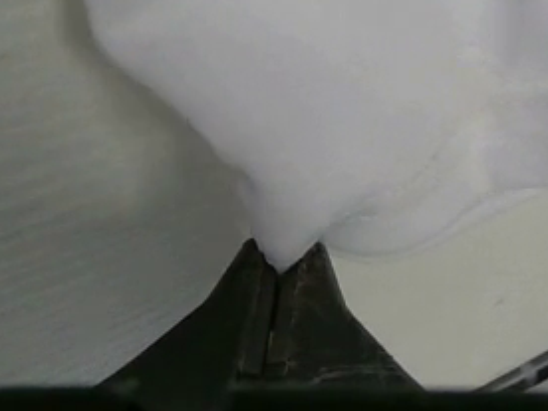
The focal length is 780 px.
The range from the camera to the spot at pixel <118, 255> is 16 centimeters.
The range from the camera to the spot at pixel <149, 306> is 17 centimeters.
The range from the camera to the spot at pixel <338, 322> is 10 centimeters.
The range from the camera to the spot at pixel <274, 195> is 16 centimeters.
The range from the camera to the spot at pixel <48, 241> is 15 centimeters.
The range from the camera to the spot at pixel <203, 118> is 15 centimeters.
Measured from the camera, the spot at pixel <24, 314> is 16 centimeters away.
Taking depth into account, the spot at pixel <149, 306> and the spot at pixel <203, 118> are 5 centimeters apart.
